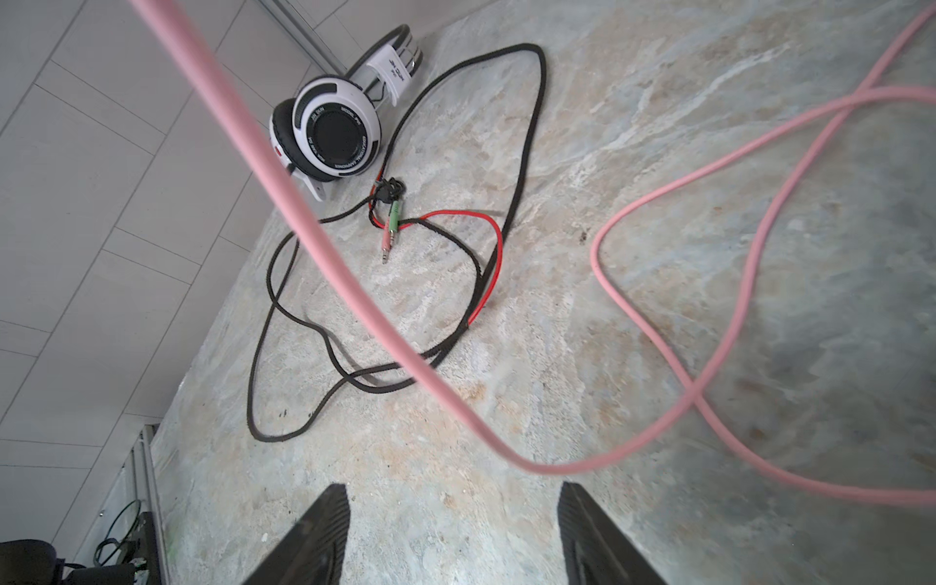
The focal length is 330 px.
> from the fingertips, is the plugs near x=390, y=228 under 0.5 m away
Yes
